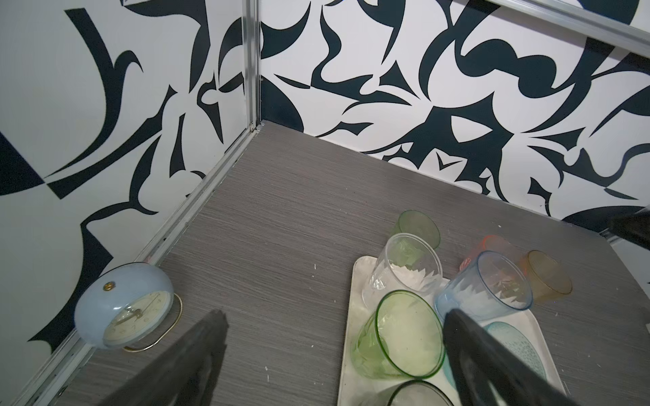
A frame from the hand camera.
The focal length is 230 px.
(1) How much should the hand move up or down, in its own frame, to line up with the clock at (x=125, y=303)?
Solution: down 12.5 centimetres
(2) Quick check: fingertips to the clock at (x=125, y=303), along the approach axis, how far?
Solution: 11.0 centimetres
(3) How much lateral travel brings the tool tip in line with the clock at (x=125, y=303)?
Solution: left 22.7 centimetres
